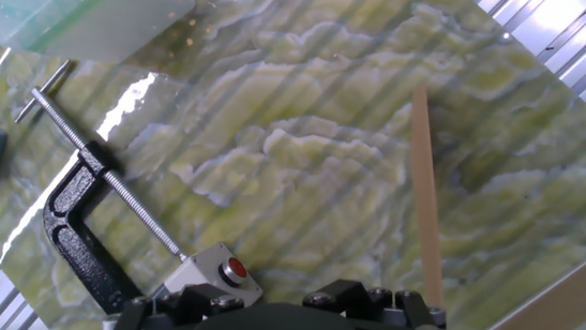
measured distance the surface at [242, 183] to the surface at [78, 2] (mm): 230
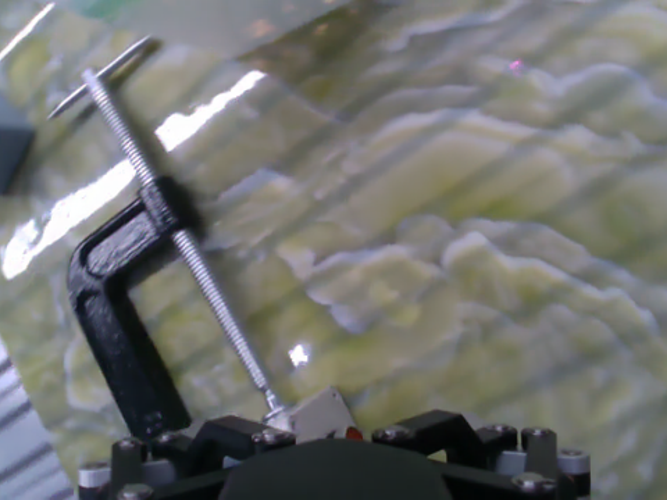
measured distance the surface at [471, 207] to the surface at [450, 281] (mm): 46
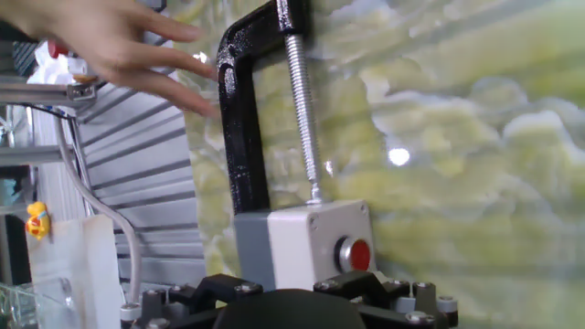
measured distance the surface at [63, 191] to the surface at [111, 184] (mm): 472
